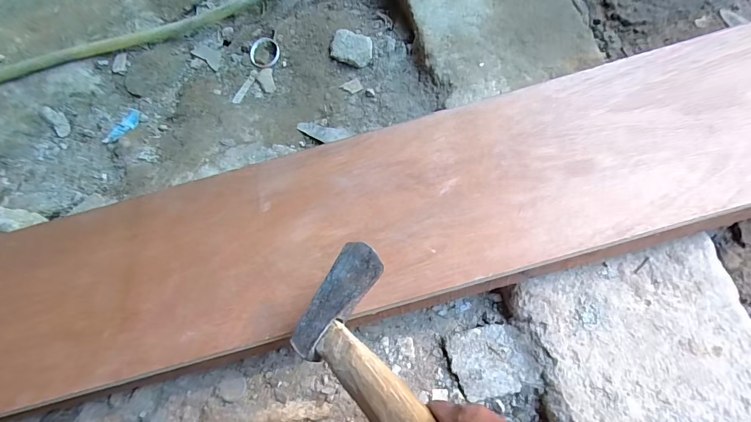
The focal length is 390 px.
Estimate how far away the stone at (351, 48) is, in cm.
64.7
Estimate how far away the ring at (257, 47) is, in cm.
67.6
